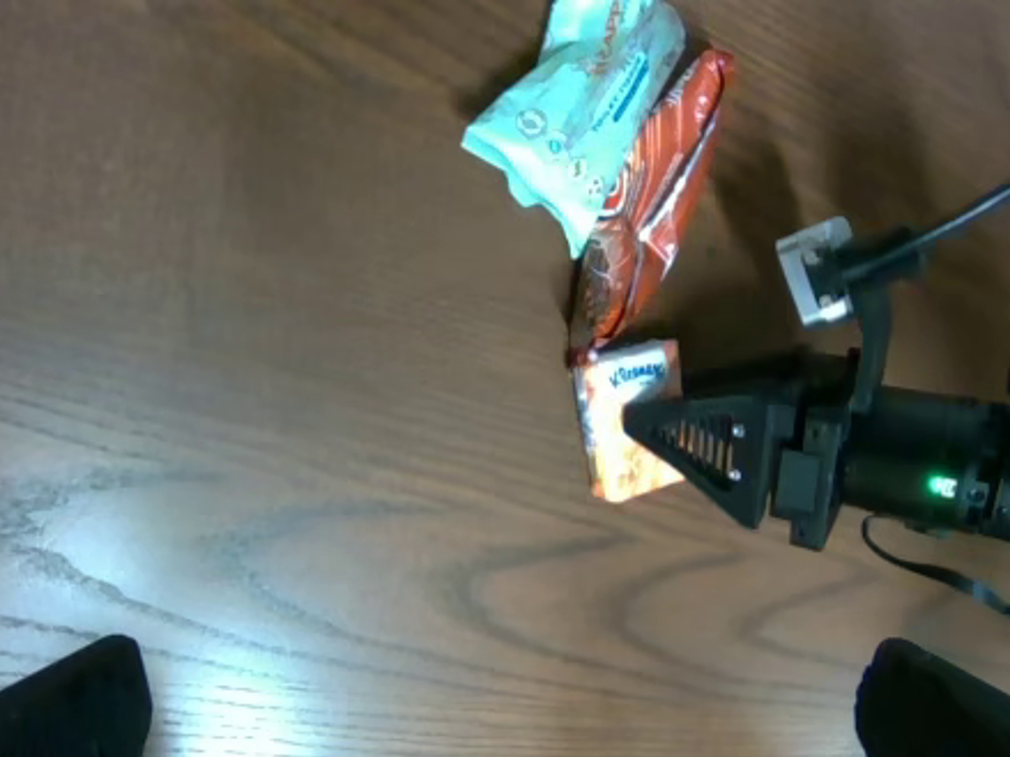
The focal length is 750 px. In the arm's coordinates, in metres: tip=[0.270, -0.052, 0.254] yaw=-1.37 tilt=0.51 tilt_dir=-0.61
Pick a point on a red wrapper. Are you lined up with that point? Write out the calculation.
Red wrapper: pixel (629, 254)
Where the gripper would land: (274, 427)
Error right in the image ≈ 0.165 m
Error up in the image ≈ 0.083 m
Image right, in the arm's axes = (cos(yaw), sin(yaw)) = (cos(-1.37), sin(-1.37)) = (0.199, -0.980)
Image up, in the arm's axes = (-sin(yaw), cos(yaw)) = (0.980, 0.199)
Move = error right * image right + error up * image up = 0.165 * (0.199, -0.980) + 0.083 * (0.980, 0.199) = (0.114, -0.145) m
Target = tip + move = (0.270, -0.052) + (0.114, -0.145) = (0.384, -0.197) m
Distance to move = sqrt(0.114^2 + (-0.145)^2) = 0.184 m
Lined up (within 0.02 m)? 0.184 >= 0.02, so no
